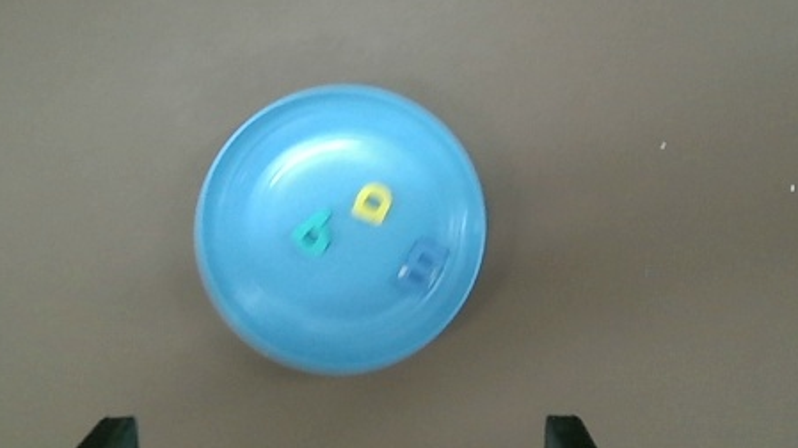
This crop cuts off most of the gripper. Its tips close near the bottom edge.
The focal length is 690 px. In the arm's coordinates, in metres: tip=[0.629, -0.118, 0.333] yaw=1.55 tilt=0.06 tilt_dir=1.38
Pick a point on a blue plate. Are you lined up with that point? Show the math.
Blue plate: pixel (340, 226)
Going straight down, the gripper lands at: (347, 214)
Error right in the image ≈ -0.006 m
Error up in the image ≈ -0.008 m
Image right, in the arm's axes = (cos(yaw), sin(yaw)) = (cos(1.55), sin(1.55)) = (0.021, 1.000)
Image up, in the arm's axes = (-sin(yaw), cos(yaw)) = (-1.000, 0.021)
Move = error right × image right + error up × image up = -0.006 × (0.021, 1.000) + (-0.008) × (-1.000, 0.021) = (0.008, -0.006) m
New position = tip + move = (0.629, -0.118) + (0.008, -0.006) = (0.637, -0.124) m
Length of the move = √(0.008² + (-0.006)²) = 0.010 m
Lined up (within 0.02 m)? 0.010 < 0.02, so yes
